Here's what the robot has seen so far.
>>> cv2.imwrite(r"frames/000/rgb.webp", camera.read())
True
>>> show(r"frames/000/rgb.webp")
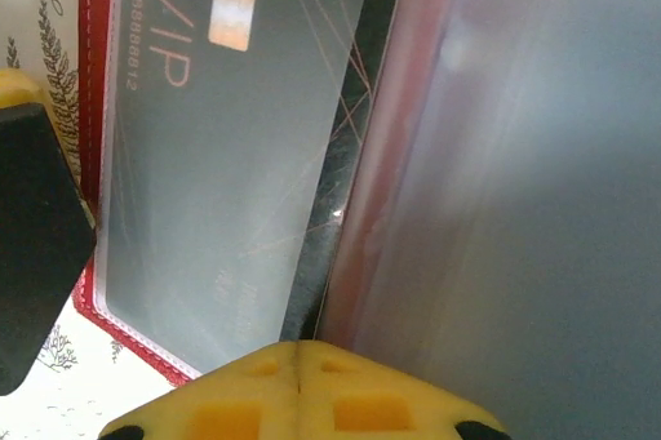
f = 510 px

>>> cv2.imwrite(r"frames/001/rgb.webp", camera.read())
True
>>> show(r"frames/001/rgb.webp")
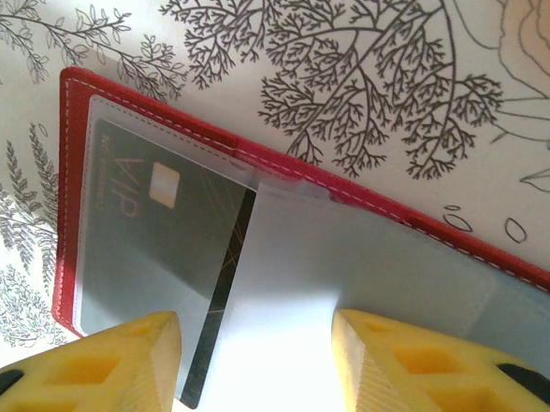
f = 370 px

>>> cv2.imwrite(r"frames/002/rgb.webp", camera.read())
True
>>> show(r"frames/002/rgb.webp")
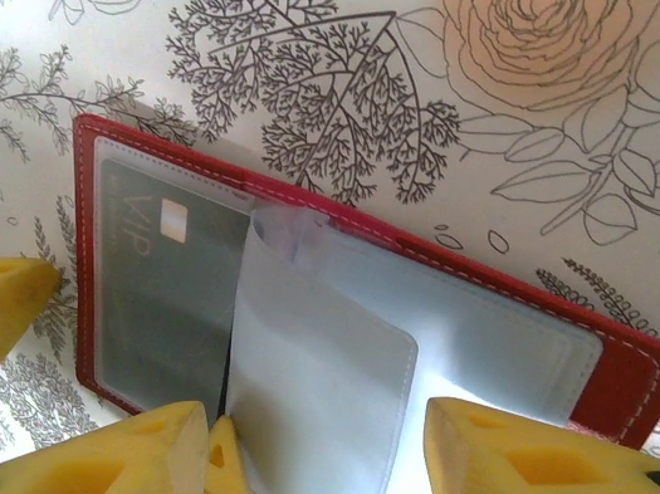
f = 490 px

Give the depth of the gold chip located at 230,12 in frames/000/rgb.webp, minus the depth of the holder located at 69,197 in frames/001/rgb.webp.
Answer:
-3.7 centimeters
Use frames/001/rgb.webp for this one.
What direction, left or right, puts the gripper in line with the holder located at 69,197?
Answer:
left
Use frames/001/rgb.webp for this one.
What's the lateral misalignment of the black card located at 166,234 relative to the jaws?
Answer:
left: 2.6 centimeters
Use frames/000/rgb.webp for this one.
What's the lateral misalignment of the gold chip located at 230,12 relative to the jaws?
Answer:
left: 1.1 centimeters
